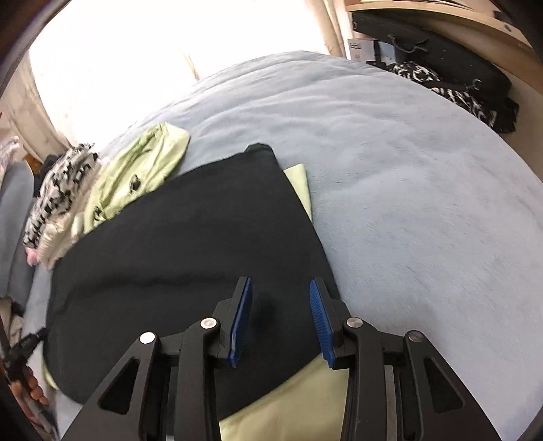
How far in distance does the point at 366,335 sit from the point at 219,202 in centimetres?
19.1

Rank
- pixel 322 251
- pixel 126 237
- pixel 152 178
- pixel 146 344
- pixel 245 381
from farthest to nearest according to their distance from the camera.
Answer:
pixel 152 178 → pixel 126 237 → pixel 322 251 → pixel 245 381 → pixel 146 344

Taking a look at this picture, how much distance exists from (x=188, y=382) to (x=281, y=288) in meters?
0.109

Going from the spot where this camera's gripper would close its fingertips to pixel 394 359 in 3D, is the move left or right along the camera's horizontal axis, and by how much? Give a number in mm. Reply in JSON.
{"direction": "right", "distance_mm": 46}

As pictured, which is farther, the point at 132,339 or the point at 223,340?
the point at 132,339

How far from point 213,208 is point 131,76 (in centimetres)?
150.9

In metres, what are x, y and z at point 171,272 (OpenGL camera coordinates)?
(-0.099, -0.041, -0.178)

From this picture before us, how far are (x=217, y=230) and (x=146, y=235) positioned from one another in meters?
0.103

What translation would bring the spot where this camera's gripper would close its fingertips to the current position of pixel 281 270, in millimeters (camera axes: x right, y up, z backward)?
(2, 5, -32)

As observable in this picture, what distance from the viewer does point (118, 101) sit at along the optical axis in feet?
3.157

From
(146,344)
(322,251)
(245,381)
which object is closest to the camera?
(146,344)

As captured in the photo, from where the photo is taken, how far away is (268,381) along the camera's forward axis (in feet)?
0.367

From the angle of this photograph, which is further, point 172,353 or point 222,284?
point 222,284

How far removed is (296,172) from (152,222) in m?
0.182

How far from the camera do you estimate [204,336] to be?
0.069 meters

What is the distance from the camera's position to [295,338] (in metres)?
0.127

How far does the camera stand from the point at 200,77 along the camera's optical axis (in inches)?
40.69

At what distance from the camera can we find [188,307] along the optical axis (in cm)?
15.8

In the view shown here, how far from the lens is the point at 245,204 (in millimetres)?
207

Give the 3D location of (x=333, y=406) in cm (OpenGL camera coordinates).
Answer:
(3.4, -11.0, -9.2)

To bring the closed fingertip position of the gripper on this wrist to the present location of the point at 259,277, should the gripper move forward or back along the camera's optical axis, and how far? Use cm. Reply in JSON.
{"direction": "forward", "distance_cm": 3.1}

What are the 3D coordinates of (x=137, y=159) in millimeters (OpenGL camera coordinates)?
(-350, 174, -420)

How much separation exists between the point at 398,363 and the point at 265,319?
9.5 centimetres

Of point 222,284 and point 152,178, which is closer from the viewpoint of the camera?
point 222,284

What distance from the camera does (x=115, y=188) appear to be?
36.7 centimetres

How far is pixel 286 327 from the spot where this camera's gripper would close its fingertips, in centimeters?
3.0

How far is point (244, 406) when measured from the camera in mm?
104
